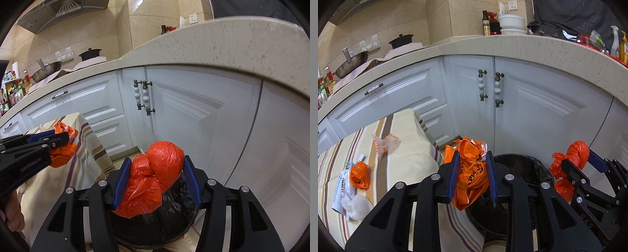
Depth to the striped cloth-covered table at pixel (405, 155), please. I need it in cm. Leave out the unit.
19.5
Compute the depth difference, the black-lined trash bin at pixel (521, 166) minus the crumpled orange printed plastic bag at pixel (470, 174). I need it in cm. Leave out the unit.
26.9
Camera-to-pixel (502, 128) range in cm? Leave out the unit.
45.3
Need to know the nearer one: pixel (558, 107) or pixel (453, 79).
pixel (558, 107)
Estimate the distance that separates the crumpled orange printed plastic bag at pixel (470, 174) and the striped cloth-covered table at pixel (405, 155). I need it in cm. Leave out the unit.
15.4
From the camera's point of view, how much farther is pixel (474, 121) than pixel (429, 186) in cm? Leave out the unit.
55.7
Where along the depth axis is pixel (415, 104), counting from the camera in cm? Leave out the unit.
64.0
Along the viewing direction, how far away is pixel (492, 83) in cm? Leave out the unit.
37.8
